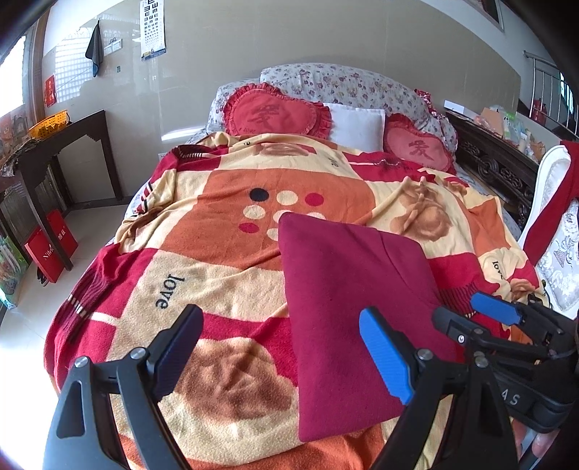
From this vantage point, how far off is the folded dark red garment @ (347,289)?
22.1 cm.
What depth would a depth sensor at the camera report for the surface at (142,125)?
115.0 cm.
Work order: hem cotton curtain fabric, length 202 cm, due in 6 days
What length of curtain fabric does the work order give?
202 cm
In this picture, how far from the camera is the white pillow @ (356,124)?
77.9 cm.
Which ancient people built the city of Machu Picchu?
The Inca
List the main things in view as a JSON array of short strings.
["bed", "patterned blanket", "dark red cloth", "white pillow", "red pillows", "floral headboard", "dark table", "wall calendar", "black gripper"]
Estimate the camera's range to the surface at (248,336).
23.2 cm.
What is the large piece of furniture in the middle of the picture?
A bed
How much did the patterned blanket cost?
Can't tell from the photo
